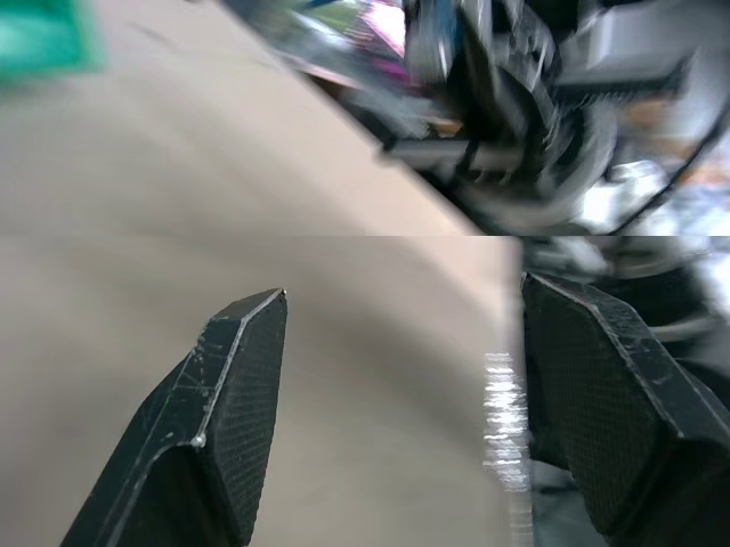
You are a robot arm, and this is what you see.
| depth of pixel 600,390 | 70 mm. |
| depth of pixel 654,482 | 61 mm. |
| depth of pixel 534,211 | 184 mm. |
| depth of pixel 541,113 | 135 mm. |
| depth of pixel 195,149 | 283 mm. |
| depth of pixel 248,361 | 74 mm. |
